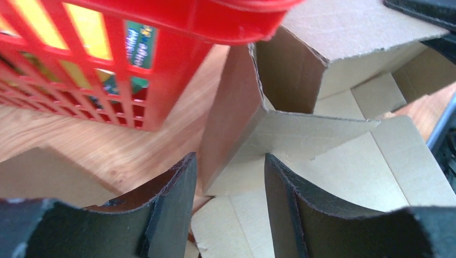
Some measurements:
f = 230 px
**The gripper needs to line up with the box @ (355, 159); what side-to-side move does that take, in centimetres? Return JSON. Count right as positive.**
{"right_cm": 18.1}

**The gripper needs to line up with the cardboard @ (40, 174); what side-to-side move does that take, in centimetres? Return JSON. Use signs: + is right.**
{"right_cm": -15.1}

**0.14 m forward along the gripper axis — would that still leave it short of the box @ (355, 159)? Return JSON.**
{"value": false}

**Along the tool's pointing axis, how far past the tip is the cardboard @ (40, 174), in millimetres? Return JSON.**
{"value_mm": 7}

